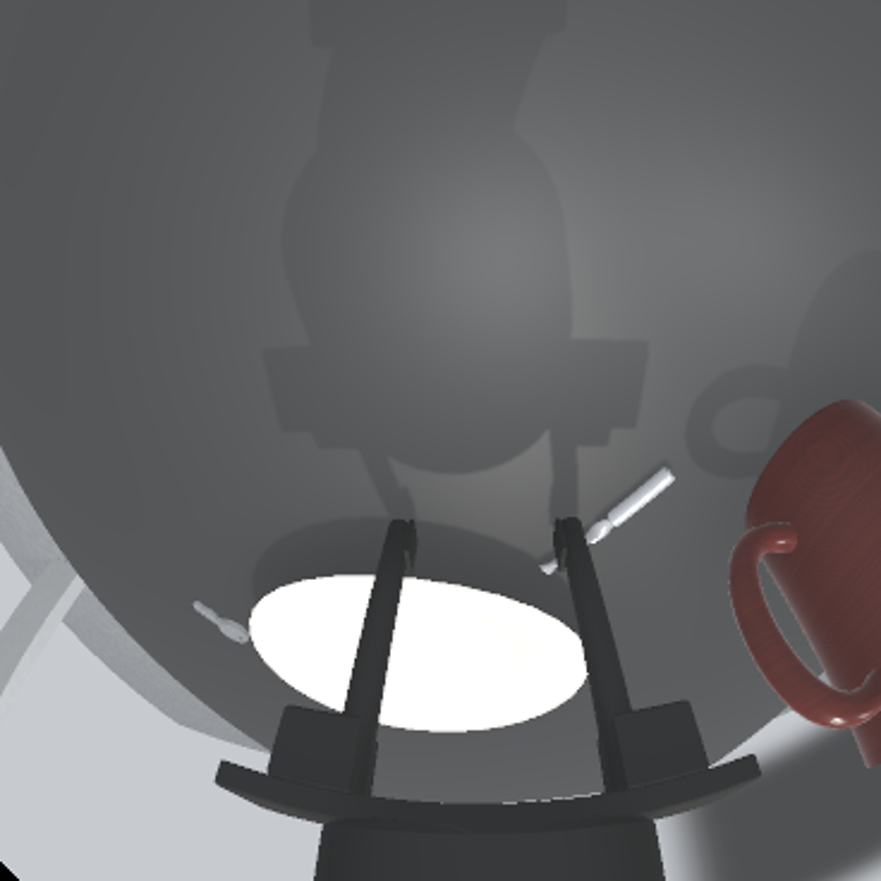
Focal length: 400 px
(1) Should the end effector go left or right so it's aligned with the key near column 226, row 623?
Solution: Left.
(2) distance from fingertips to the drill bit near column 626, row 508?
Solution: 4.7 centimetres.
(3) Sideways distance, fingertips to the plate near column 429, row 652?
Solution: 2.6 centimetres to the left.
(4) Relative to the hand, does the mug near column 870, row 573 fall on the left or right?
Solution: Right.
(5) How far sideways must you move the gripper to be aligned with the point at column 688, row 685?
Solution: 14.4 centimetres to the right.
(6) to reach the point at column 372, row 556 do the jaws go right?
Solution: Nope.
